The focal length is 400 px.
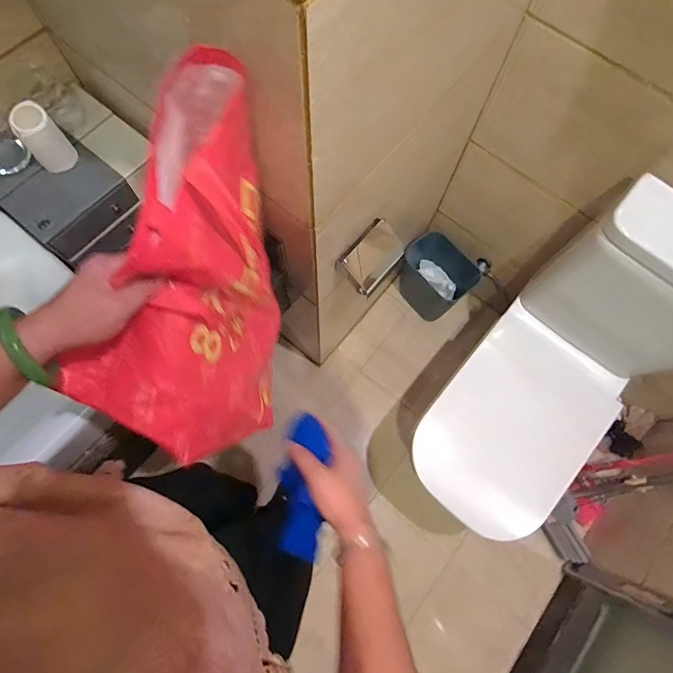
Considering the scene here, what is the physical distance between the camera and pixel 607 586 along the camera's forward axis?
104.7 cm

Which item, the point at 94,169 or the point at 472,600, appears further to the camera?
the point at 472,600

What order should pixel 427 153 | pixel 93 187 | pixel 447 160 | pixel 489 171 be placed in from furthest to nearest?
1. pixel 489 171
2. pixel 447 160
3. pixel 427 153
4. pixel 93 187

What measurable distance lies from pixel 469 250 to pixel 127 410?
1154 mm

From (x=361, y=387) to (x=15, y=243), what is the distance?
1.062 m

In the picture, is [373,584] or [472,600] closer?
[373,584]

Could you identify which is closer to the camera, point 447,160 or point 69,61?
point 69,61

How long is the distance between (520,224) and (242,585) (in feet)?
3.565

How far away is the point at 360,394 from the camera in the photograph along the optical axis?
1443mm

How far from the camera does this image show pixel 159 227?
338 millimetres

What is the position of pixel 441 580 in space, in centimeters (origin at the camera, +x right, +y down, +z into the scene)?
(31.1, 72.3, 117.8)

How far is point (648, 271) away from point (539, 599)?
972 mm

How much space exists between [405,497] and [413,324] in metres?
0.582

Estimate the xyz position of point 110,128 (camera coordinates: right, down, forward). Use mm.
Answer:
(-406, -373, 712)

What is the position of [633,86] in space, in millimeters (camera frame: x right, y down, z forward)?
(535, -450, 715)

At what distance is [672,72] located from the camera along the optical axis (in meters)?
0.669

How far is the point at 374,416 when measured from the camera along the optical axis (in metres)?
1.380

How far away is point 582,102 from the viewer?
785 mm

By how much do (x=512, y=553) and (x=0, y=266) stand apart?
4.641 feet

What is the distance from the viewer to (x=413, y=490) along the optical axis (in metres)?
1.244

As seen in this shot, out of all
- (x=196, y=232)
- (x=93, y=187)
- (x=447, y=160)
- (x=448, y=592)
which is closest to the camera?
(x=196, y=232)

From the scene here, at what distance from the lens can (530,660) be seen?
3.569 ft

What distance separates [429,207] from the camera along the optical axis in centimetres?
118.1
